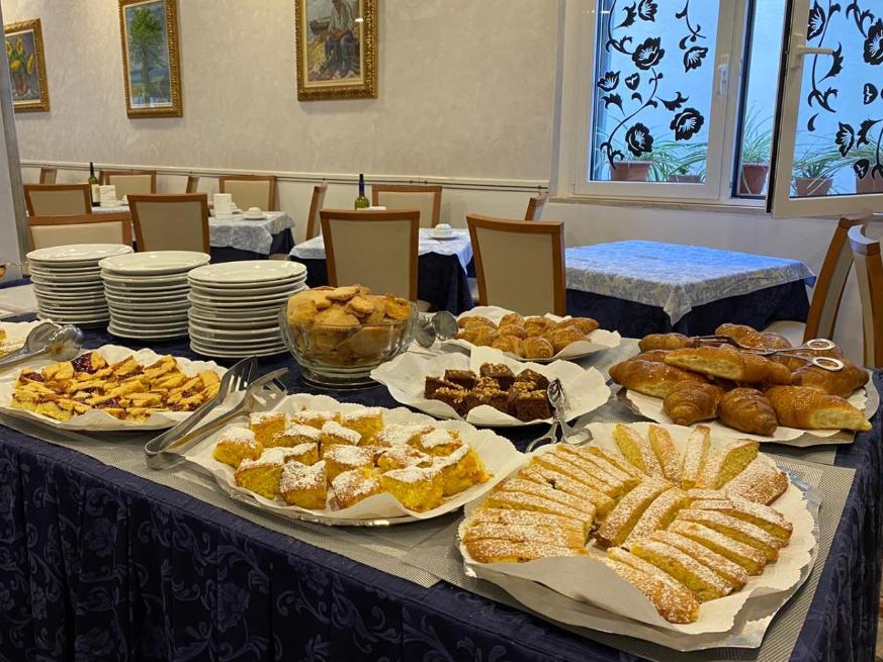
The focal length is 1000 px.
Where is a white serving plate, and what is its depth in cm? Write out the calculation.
Pixel: (630, 600)
Edge pixels: (469, 569), (814, 557)
Size in pixels = √((814 - 469)² + (569 - 557)²) = 345 px
True size ≈ 33.6 cm
Depth = focal length · true size / size in pixels = 1000 · 33.6 / 345 = 97.4 cm
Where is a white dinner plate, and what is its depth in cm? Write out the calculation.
Pixel: (248, 272)
Edge pixels: (187, 275), (304, 268)
Size in pixels = √((304 - 187)² + (275 - 268)²) = 117 px
True size ≈ 20.2 cm
Depth = focal length · true size / size in pixels = 1000 · 20.2 / 117 = 172.6 cm
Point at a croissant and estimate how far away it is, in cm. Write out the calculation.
Pixel: (730, 364)
Edge pixels: (666, 356), (790, 374)
Size in pixels = √((790 - 666)² + (374 - 356)²) = 125 px
True size ≈ 18.1 cm
Depth = focal length · true size / size in pixels = 1000 · 18.1 / 125 = 144.8 cm
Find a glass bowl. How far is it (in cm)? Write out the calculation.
Pixel: (345, 349)
Edge pixels: (291, 354), (412, 341)
Size in pixels = √((412 - 291)² + (354 - 341)²) = 122 px
True size ≈ 18.6 cm
Depth = focal length · true size / size in pixels = 1000 · 18.6 / 122 = 152.5 cm
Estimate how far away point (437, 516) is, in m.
1.136
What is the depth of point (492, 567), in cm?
100.4
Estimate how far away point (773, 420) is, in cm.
131.7
